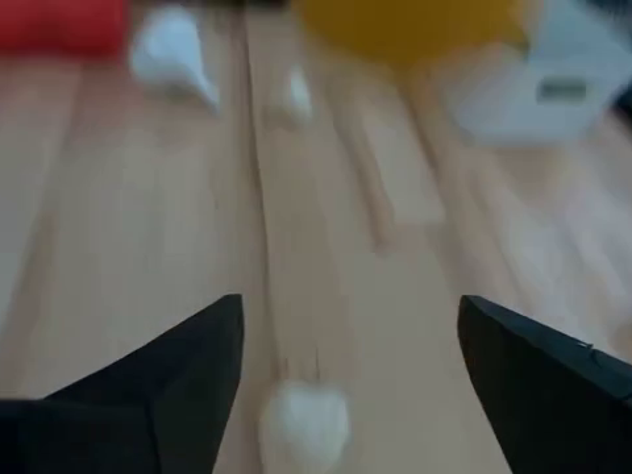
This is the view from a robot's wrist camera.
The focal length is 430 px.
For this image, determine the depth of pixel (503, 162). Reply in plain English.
From where the picture was taken, pixel (503, 162) is about 37 centimeters away.

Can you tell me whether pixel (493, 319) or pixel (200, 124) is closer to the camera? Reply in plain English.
Of pixel (493, 319) and pixel (200, 124), the one in front from the camera's view is pixel (493, 319).

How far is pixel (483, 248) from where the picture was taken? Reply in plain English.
The estimated depth of pixel (483, 248) from the camera is 30 centimeters.

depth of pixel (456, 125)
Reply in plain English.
The estimated depth of pixel (456, 125) from the camera is 39 centimeters.

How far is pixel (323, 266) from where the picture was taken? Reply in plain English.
From the viewpoint of this photo, pixel (323, 266) is 27 centimeters away.

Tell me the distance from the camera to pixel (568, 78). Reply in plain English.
The depth at pixel (568, 78) is 33 centimeters.

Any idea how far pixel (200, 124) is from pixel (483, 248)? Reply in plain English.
Measured point to point, pixel (200, 124) and pixel (483, 248) are 23 centimeters apart.

